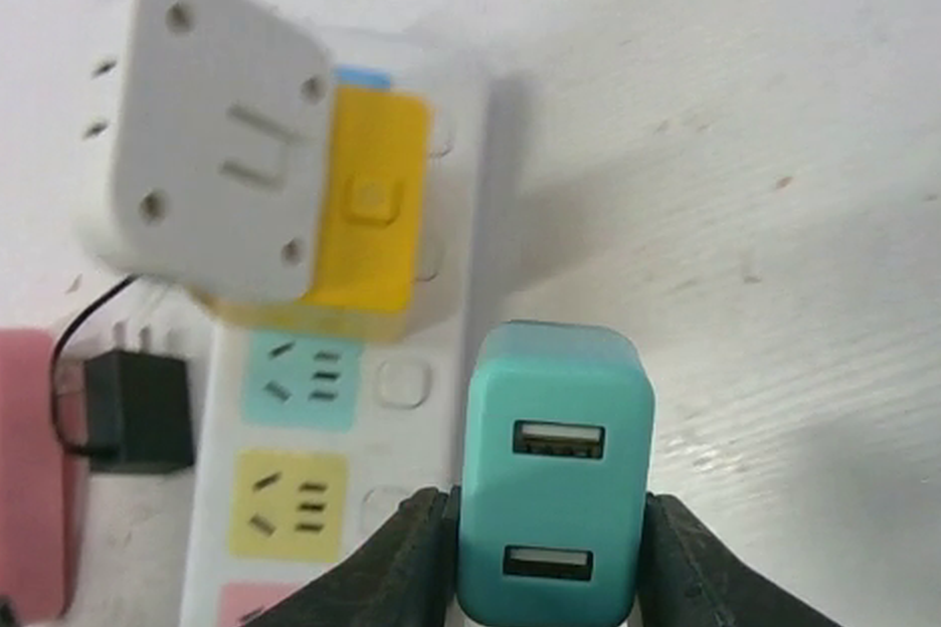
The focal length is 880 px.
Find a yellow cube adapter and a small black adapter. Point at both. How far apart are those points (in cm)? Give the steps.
Yellow cube adapter: pixel (350, 306), depth ≈ 22.3 cm
Small black adapter: pixel (131, 380), depth ≈ 35.6 cm
Gap in the image plane ≈ 12.3 cm
Depth gap = 35.6 − 22.3 = 13.3 cm
Straight-line distance = √(gap in the image plane² + depth gap²) = √(12.3² + 13.3²) = 18.1 cm
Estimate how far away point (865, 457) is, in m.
0.245
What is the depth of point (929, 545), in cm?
23.5
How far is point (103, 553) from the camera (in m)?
0.396
